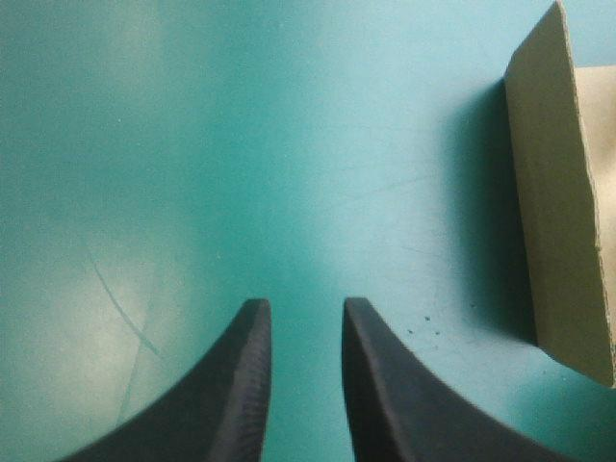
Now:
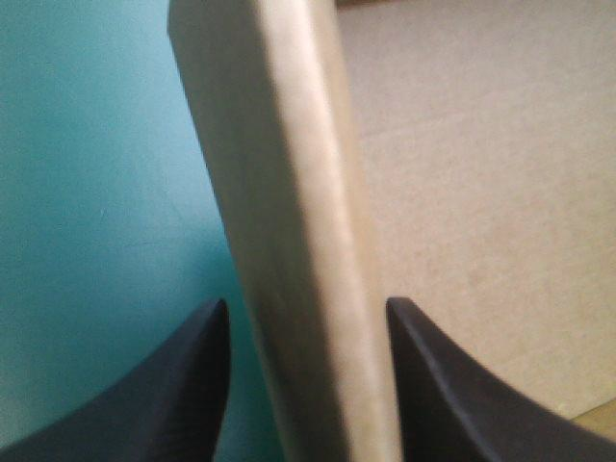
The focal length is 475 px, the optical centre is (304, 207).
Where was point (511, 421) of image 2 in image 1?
on the gripper
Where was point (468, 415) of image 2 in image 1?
on the gripper
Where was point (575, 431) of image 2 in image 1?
on the gripper
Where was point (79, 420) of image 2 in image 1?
on the gripper
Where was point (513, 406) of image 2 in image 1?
on the gripper
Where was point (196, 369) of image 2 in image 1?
on the gripper
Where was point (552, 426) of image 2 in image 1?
on the gripper
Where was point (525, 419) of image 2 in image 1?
on the gripper
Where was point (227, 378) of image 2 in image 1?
on the gripper
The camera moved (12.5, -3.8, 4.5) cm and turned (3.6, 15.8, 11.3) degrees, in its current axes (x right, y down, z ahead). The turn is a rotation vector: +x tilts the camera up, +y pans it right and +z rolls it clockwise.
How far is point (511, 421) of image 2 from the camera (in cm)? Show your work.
Same point in image 1: it moves with the camera, so can't triangulate
Estimated depth ≈ 6.8 cm
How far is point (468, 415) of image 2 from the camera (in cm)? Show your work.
Same point in image 1: it moves with the camera, so can't triangulate
Estimated depth ≈ 6.9 cm
